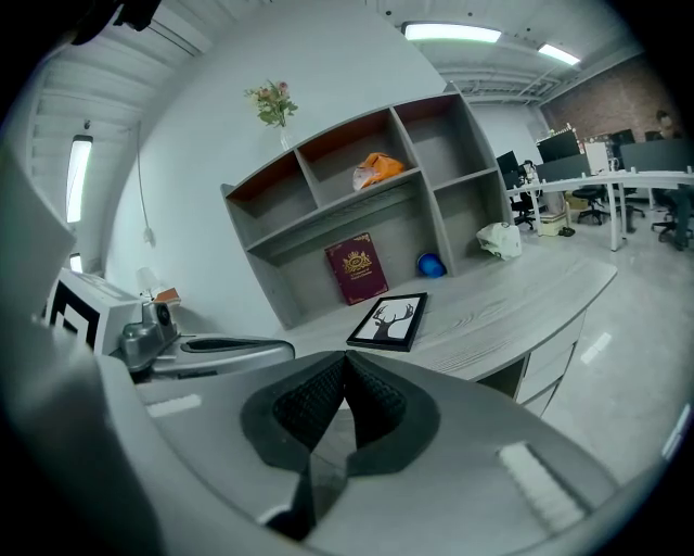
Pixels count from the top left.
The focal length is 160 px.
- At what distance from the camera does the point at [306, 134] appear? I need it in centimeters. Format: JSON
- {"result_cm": 50.3}
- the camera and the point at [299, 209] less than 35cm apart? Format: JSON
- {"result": false}
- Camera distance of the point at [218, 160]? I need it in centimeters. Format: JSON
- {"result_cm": 56.6}
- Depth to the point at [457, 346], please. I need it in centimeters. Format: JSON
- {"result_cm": 23.8}
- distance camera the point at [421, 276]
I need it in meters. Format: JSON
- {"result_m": 0.576}
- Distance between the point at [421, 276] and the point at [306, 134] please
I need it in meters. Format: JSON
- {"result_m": 0.694}
